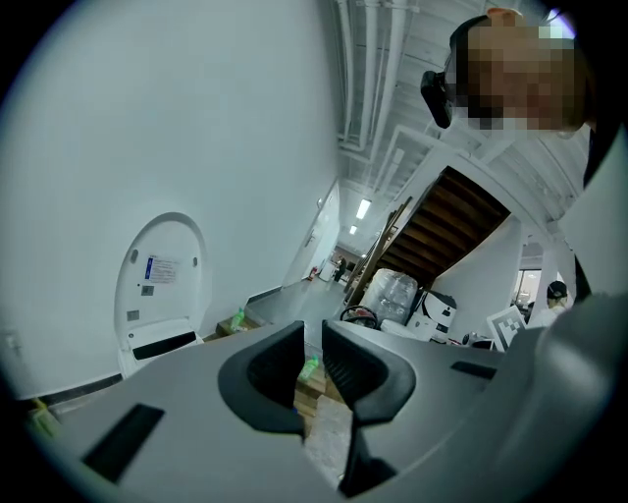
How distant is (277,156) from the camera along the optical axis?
2.963ft

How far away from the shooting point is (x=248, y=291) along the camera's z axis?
141.0 cm

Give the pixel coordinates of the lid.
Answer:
(162, 279)

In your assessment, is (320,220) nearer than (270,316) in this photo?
No

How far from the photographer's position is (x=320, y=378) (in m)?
1.036

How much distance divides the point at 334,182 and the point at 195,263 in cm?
229.5

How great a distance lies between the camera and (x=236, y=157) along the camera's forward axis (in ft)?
2.071

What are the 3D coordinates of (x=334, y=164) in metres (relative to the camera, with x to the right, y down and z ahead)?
(0.314, -1.247, 1.968)

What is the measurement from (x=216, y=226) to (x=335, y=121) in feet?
5.278

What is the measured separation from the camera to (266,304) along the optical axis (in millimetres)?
1793

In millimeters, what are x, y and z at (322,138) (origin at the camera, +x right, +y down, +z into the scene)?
(101, -1138, 1295)

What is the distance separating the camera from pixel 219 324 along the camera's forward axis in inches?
43.81

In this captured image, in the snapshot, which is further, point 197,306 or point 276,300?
point 276,300

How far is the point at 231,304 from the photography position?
3.934 feet

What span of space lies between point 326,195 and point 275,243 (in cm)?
130.6

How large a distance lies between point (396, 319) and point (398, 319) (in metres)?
0.033

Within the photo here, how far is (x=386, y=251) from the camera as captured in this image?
110.69 inches

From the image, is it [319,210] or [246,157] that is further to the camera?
[319,210]
